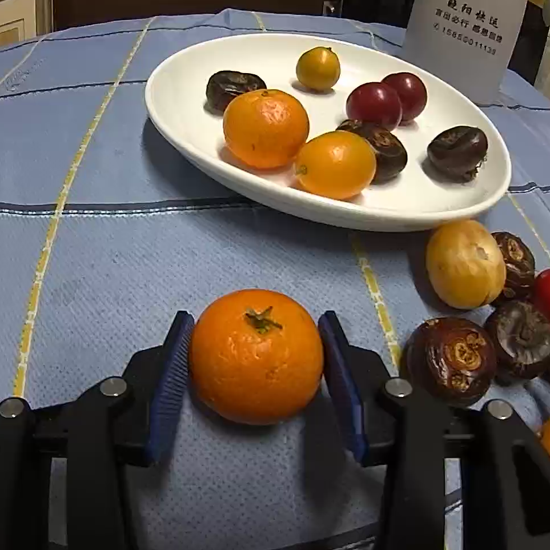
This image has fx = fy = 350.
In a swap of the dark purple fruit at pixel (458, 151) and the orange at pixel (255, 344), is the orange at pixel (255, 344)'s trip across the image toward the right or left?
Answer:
right
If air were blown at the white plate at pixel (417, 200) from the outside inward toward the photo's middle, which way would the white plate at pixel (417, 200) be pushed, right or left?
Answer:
left
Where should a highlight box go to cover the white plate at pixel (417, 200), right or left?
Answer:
right
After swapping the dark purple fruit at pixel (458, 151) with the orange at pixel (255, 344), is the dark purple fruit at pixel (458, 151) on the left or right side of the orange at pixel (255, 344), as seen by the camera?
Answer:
left
